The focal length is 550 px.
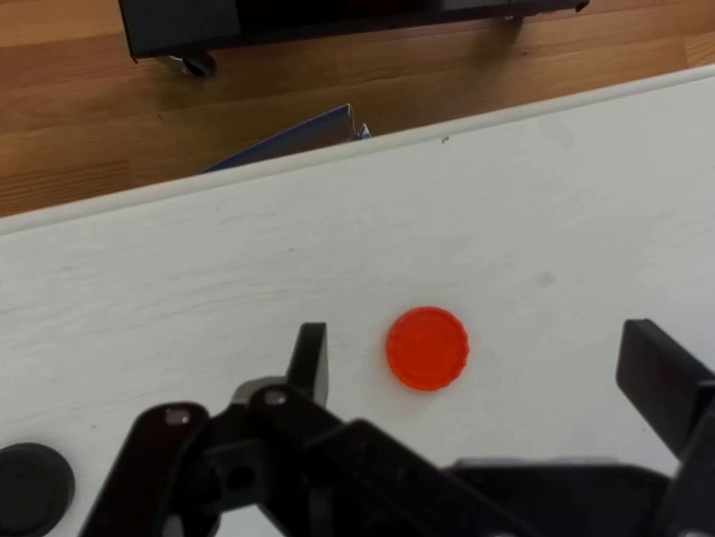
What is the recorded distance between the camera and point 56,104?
790 millimetres

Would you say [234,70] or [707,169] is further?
[234,70]

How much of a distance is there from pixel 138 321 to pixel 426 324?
0.341ft

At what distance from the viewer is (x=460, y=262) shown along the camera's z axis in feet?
0.702

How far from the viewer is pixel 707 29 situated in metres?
0.946

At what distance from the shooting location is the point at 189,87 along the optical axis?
816mm

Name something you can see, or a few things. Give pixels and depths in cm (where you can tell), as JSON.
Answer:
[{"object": "black disc", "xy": [17, 489], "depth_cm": 18.3}, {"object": "orange ring", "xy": [426, 347]}]

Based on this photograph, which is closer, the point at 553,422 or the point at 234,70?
the point at 553,422

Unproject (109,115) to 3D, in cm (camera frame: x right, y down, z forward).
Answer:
(-35.7, -21.9, 80.0)

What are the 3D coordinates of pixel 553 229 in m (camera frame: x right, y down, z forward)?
(0.080, -0.016, 0.221)

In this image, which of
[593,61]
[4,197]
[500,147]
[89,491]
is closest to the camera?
[89,491]

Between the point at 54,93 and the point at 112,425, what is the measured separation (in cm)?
75.1

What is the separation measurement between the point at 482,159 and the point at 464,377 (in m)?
0.087

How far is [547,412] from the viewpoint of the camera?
0.720 ft

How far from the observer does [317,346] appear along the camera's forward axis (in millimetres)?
138

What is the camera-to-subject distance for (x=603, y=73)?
3.000 ft

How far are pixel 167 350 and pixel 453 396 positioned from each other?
10.8 centimetres

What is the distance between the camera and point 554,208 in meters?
0.221
